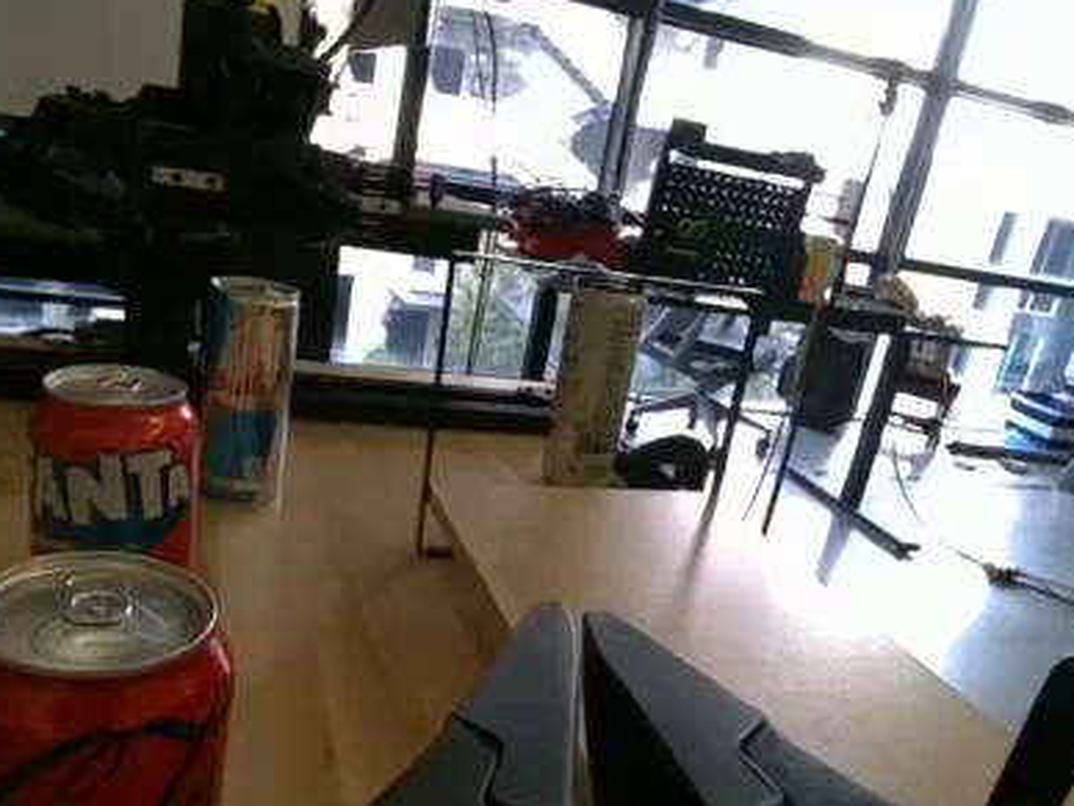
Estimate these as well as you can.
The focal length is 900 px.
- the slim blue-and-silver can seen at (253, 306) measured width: 4.7 centimeters
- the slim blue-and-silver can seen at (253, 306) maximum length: 13.9 centimeters
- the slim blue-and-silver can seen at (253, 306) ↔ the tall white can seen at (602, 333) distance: 25.4 centimeters
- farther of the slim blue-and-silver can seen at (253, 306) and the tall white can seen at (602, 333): the tall white can
